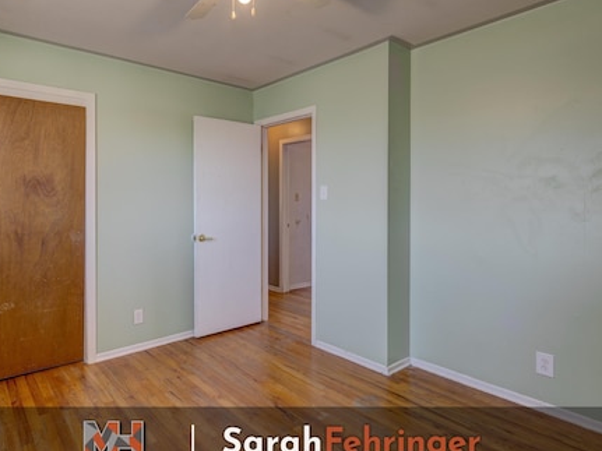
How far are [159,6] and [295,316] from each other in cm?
313

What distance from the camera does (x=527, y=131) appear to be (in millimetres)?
2417

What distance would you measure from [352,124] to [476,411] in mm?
2050

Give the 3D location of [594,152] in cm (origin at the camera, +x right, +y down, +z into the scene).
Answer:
(155, -39, 220)

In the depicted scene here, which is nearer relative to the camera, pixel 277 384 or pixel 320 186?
pixel 277 384

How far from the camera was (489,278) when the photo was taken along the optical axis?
8.54 ft

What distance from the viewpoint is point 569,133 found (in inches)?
89.4

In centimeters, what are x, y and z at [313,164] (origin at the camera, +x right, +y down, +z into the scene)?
(9, -53, 331)

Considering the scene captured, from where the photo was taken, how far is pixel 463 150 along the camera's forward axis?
2.70 metres

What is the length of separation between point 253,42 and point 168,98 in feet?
3.25

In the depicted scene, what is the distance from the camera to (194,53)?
2843 mm

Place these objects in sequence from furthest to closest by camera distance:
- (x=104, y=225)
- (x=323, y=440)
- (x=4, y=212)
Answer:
(x=104, y=225), (x=4, y=212), (x=323, y=440)

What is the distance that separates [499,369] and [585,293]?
70 centimetres

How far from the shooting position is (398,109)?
112 inches

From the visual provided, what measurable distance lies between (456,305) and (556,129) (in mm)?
1248

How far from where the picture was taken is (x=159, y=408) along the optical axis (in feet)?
7.40

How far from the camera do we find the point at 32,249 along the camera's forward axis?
2.56 meters

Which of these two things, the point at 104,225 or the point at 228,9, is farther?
the point at 104,225

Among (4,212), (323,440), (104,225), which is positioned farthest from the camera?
(104,225)

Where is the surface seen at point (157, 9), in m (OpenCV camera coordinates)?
(-0.84, -1.26, 2.17)

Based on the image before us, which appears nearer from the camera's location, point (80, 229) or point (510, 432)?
point (510, 432)

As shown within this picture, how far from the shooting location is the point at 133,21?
90.7 inches

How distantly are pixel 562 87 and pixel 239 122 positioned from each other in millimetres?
2515
